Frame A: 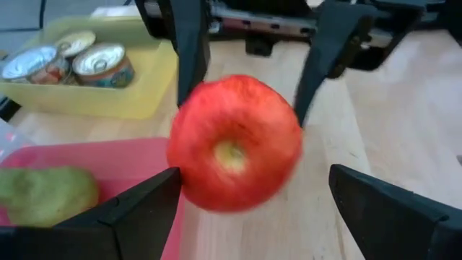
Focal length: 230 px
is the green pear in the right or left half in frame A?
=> left
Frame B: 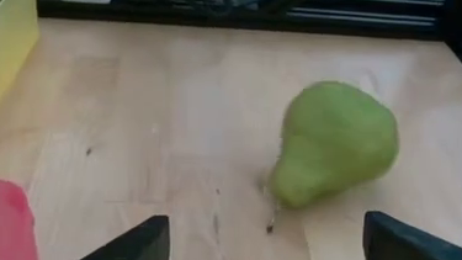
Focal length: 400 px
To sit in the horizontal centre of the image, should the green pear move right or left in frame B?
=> left
